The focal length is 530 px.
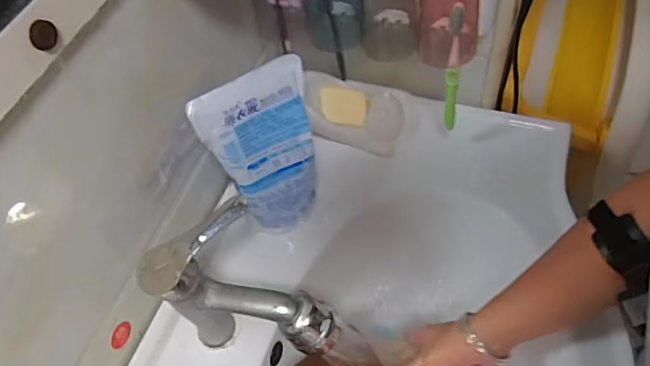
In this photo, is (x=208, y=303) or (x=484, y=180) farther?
(x=484, y=180)

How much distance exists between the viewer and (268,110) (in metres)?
0.556

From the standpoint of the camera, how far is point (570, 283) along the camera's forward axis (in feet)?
1.531

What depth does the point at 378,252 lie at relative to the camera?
0.707 metres

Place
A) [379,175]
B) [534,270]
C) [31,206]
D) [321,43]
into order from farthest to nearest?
[379,175] > [321,43] > [534,270] > [31,206]

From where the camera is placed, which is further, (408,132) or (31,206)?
(408,132)

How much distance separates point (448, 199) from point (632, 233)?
268 mm

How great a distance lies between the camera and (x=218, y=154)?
22.02 inches

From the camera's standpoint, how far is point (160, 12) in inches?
20.82

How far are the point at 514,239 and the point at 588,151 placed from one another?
0.826ft

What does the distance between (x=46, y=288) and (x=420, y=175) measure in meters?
0.461

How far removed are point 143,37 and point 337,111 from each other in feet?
0.957

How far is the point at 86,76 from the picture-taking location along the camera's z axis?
1.447ft

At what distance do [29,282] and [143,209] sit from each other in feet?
0.430

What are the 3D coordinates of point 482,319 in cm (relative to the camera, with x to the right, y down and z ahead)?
(15.4, 13.4, 51.2)

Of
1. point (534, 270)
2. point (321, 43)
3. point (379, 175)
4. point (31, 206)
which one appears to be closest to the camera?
point (31, 206)

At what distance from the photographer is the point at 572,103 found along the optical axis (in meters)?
0.821

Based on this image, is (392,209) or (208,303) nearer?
(208,303)

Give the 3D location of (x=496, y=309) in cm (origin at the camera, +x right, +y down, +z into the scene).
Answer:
(16.7, 12.2, 50.6)

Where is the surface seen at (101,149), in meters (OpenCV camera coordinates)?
(-0.199, -0.029, 0.476)

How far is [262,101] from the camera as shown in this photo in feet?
1.809

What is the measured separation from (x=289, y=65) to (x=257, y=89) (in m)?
0.046

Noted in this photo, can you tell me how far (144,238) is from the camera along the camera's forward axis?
0.543m
